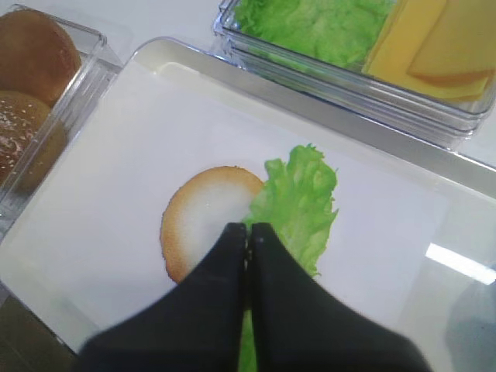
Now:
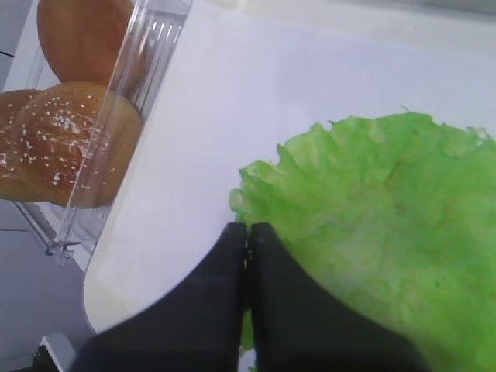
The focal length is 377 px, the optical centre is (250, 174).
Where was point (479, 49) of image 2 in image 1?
[285, 128]
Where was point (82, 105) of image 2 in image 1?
[24, 111]
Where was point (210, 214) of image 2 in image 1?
[124, 200]
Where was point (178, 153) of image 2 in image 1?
[102, 157]
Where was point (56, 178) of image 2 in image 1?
out of view
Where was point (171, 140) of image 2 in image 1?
[97, 148]
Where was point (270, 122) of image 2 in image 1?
[175, 146]
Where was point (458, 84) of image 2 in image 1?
[275, 142]
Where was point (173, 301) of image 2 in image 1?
on the gripper
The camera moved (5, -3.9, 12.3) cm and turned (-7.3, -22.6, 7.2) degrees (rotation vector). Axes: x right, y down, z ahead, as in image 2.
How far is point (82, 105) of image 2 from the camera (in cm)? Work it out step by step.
Match in image 1: (24, 111)
Lens distortion: small
Corrected for the turn = (24, 111) rotated by (7.3, 22.6, -7.2) degrees = (184, 89)
Parallax in x = 184 - 82 = 102 px
Pixels from centre = 184 - 250 = -66 px
Depth = (focal length · move right - pixels from centre · move ahead) / parallax = (377 · 5 - (-66) · 12.3) / 102 = (1885 - (-811.8)) / 102 = 2696.8 / 102 = 26.4 cm
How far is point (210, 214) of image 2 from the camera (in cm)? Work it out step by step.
Match in image 1: (124, 200)
Lens distortion: small
Corrected for the turn = (124, 200) rotated by (7.3, 22.6, -7.2) degrees = (278, 157)
Parallax in x = 278 - 210 = 68 px
Pixels from centre = 278 - 250 = 28 px
Depth = (focal length · move right - pixels from centre · move ahead) / parallax = (377 · 5 - 28 · 12.3) / 68 = (1885 - 344.4) / 68 = 1540.6 / 68 = 22.7 cm
